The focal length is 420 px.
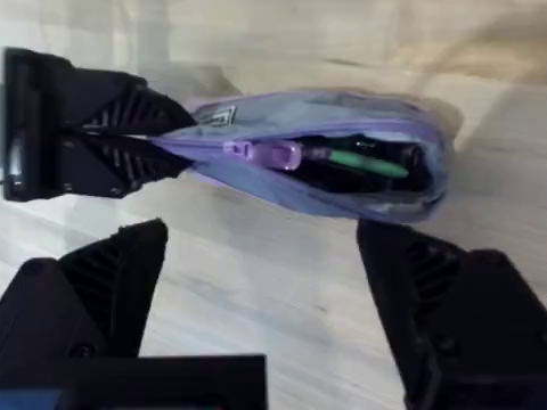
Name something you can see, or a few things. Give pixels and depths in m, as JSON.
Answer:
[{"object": "slim light green pen", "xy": [362, 163], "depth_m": 0.288}]

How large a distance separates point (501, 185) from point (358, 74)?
12.9 cm

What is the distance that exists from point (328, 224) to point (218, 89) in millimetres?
154

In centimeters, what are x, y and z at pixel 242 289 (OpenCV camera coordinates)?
(-3.1, 8.3, 40.9)

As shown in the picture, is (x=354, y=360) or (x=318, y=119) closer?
(x=318, y=119)

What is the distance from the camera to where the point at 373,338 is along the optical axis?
1.186ft

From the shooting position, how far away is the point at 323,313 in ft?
1.236

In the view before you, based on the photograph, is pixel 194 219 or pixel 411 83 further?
pixel 194 219

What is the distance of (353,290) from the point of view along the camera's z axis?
1.176 ft

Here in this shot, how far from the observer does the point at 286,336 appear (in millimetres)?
400

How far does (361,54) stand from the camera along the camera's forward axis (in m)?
0.312

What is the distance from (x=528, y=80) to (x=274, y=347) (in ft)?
1.005

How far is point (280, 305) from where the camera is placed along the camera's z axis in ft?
1.292

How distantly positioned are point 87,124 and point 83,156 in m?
0.022

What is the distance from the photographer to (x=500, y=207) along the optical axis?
29.7 centimetres

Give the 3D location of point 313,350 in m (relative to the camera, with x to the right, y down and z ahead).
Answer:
(0.037, 0.135, 0.390)

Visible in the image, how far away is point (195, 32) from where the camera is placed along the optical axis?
1.200 feet

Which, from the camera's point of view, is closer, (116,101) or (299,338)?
(116,101)
